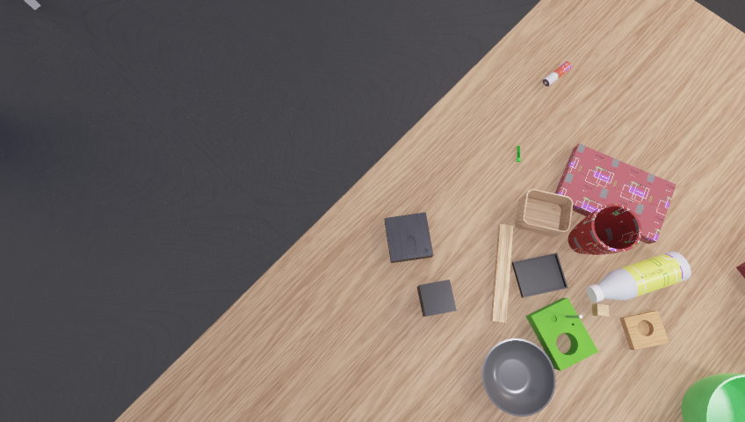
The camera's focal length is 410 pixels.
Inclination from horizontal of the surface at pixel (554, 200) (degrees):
88
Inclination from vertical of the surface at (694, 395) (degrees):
10
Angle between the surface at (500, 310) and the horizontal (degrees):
0
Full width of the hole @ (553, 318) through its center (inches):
0.5
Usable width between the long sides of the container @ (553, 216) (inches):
2.5
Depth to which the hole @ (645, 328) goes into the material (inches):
0.5
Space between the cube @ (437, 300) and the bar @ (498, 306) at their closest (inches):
2.8
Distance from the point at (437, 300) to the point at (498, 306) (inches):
4.9
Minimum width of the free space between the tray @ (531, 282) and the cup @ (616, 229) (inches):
1.2
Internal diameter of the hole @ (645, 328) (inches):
1.1
